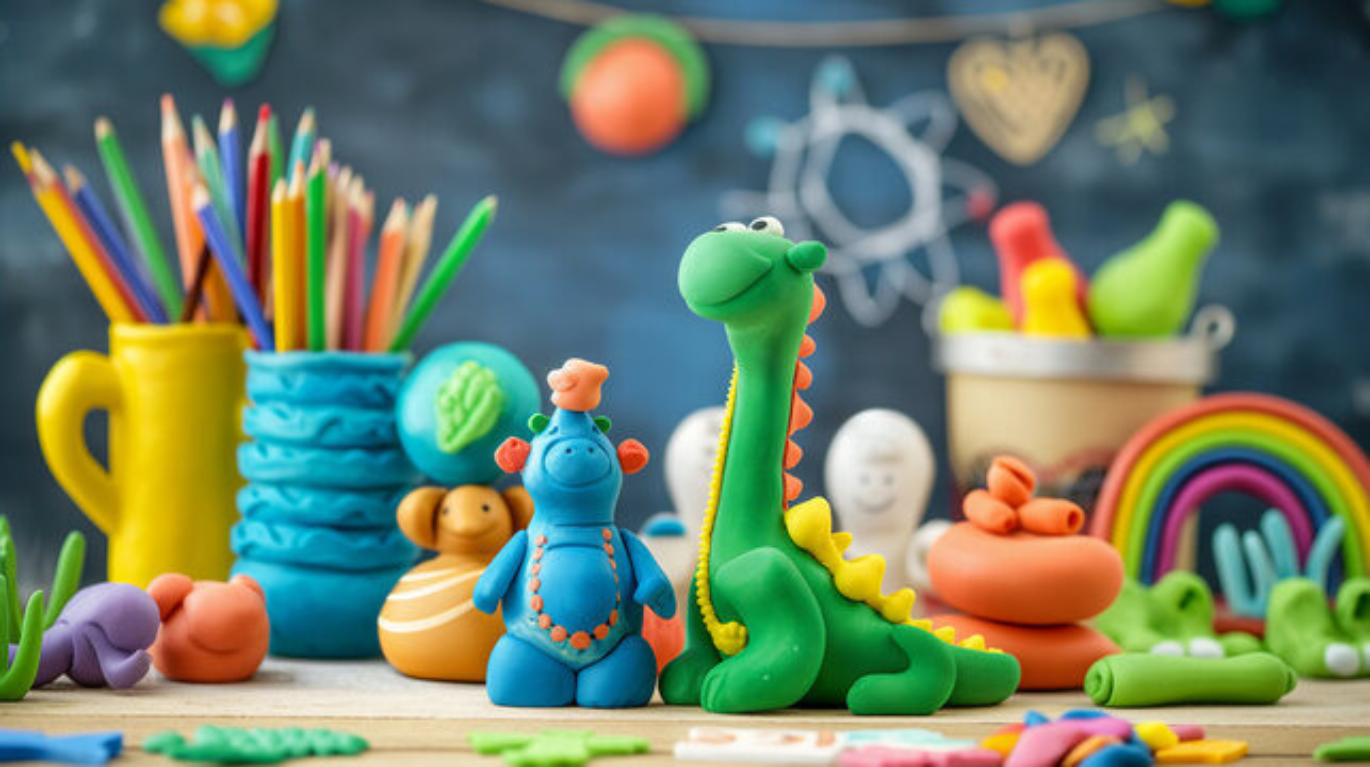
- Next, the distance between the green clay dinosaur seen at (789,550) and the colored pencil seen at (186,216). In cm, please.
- 27.7 centimeters.
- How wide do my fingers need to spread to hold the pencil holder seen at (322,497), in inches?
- 2.3 inches.
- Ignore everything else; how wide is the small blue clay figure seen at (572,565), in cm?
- 5.3 centimeters.
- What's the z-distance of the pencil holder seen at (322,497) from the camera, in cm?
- 83.3 centimeters.
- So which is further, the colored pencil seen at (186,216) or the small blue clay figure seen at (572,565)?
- The colored pencil.
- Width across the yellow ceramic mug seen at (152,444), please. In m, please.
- 0.073 meters.
